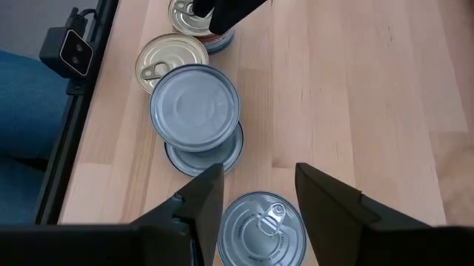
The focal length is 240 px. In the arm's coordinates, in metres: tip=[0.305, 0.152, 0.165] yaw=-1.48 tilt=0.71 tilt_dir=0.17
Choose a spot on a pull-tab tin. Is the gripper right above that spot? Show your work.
Pull-tab tin: pixel (261, 226)
Spot straight below the gripper: (254, 197)
Error right in the image ≈ 0.006 m
Error up in the image ≈ -0.027 m
Image right, in the arm's axes = (cos(yaw), sin(yaw)) = (cos(-1.48), sin(-1.48)) = (0.091, -0.996)
Image up, in the arm's axes = (-sin(yaw), cos(yaw)) = (0.996, 0.091)
Move = error right · image right + error up · image up = 0.006 · (0.091, -0.996) + (-0.027) · (0.996, 0.091) = (-0.026, -0.008) m
Goal = tip + move = (0.305, 0.152) + (-0.026, -0.008) = (0.279, 0.144) m
Length of the move = √((-0.026)² + (-0.008)²) = 0.027 m
Lined up (within 0.02 m)? 0.027 ≥ 0.02, so no
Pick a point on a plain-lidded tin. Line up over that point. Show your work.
Plain-lidded tin: pixel (195, 106)
Spot straight below the gripper: (254, 197)
Error right in the image ≈ -0.055 m
Error up in the image ≈ 0.081 m
Image right, in the arm's axes = (cos(yaw), sin(yaw)) = (cos(-1.48), sin(-1.48)) = (0.091, -0.996)
Image up, in the arm's axes = (-sin(yaw), cos(yaw)) = (0.996, 0.091)
Move = error right · image right + error up · image up = -0.055 · (0.091, -0.996) + 0.081 · (0.996, 0.091) = (0.076, 0.062) m
Goal = tip + move = (0.305, 0.152) + (0.076, 0.062) = (0.381, 0.214) m
Length of the move = √(0.076² + 0.062²) = 0.098 m
Already lined up (within 0.02 m)? 0.098 ≥ 0.02, so no
